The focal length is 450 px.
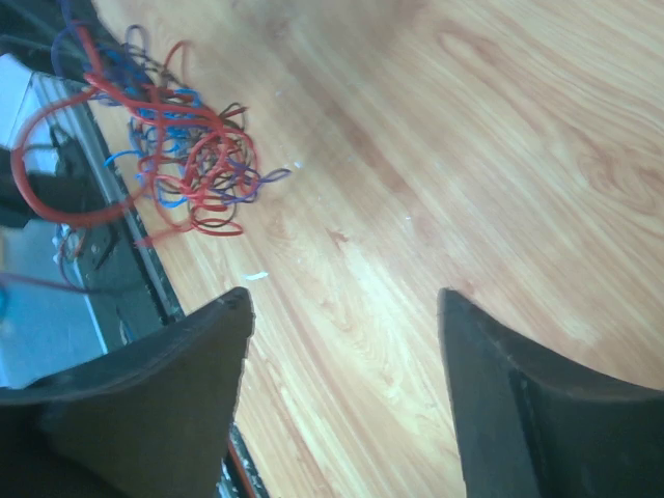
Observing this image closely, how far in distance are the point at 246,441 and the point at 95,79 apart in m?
0.32

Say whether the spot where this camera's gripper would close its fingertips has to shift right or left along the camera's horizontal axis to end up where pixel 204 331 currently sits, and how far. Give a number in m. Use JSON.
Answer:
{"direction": "left", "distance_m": 0.034}

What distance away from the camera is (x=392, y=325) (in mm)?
311

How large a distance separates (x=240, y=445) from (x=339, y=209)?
0.24 m

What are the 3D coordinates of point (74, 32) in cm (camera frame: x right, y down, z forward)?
(-13.5, -11.4, 24.1)

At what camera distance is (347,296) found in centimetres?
33.7

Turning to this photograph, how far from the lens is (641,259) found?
0.21 m

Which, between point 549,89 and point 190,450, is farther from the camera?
point 549,89

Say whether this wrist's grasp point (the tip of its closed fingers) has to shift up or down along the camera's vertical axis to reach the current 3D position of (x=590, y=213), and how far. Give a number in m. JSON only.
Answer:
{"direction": "up", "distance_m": 0.036}

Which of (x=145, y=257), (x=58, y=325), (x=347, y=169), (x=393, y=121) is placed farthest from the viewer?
(x=58, y=325)

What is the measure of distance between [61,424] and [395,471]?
0.29 metres

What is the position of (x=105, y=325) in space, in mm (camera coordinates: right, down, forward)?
(-282, 95, 574)

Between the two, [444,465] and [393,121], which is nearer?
[444,465]

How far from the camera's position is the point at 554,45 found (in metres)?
0.24

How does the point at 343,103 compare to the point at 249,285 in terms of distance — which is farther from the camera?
the point at 249,285

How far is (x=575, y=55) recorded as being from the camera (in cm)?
23.6

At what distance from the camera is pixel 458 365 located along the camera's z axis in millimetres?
116

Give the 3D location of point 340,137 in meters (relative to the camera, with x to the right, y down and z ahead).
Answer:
(0.007, -0.086, 0.343)

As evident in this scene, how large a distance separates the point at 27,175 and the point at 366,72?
0.46 meters

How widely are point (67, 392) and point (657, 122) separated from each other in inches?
10.30

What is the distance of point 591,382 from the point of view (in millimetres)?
68

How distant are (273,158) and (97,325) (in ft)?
1.20

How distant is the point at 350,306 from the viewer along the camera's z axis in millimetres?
335

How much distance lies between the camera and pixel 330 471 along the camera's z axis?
0.34m

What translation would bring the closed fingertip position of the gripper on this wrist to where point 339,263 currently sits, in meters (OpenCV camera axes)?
(0.003, -0.006, 0.193)

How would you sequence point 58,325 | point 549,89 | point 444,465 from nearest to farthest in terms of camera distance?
point 549,89, point 444,465, point 58,325

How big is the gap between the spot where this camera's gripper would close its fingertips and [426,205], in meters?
0.16
